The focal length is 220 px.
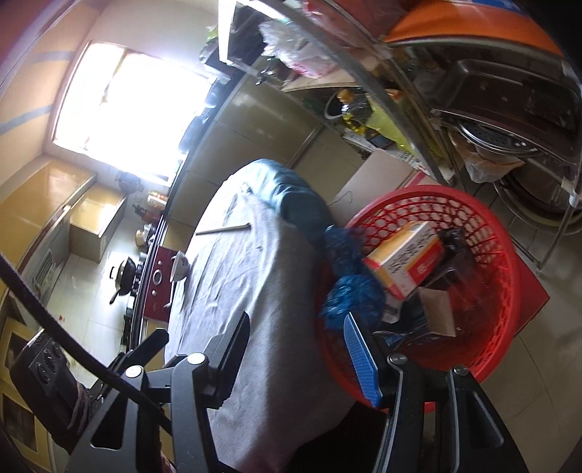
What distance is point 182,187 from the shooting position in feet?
4.910

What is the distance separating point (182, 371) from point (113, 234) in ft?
8.015

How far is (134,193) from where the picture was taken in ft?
5.965

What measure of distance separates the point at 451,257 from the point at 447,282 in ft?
0.105

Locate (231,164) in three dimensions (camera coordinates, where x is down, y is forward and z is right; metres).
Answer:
(-0.675, 1.485, -0.457)

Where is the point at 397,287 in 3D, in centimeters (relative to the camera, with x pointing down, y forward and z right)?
(3.2, 21.9, 10.9)

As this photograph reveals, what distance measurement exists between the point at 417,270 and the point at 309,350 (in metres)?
0.152

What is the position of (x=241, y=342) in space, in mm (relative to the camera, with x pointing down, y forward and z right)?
(40, 98, -25)

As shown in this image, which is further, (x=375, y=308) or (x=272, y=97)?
(x=272, y=97)

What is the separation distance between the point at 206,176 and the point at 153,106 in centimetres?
105.3

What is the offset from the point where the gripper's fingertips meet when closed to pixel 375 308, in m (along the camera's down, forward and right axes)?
(0.017, 0.091, 0.084)

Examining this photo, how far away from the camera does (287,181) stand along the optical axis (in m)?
0.368

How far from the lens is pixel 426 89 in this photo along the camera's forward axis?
0.903 ft

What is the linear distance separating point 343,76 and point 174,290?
1.272 m

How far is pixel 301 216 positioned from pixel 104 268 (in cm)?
201.1

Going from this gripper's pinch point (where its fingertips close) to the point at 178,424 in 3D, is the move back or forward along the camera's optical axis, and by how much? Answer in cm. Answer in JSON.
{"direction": "back", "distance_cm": 8.5}

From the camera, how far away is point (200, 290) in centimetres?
55.7

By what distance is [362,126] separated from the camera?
663mm

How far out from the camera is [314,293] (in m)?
0.275

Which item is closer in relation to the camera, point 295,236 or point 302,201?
point 295,236

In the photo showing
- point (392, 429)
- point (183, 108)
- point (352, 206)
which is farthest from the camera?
point (183, 108)

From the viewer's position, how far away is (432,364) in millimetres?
208

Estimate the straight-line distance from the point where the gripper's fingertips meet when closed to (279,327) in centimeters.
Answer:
12.9

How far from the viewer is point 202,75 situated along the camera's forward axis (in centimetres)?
141.0

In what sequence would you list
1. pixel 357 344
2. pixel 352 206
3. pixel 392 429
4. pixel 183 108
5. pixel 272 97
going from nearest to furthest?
pixel 392 429 < pixel 357 344 < pixel 352 206 < pixel 272 97 < pixel 183 108

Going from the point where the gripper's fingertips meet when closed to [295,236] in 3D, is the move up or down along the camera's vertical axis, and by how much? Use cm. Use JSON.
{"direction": "up", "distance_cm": 6.3}
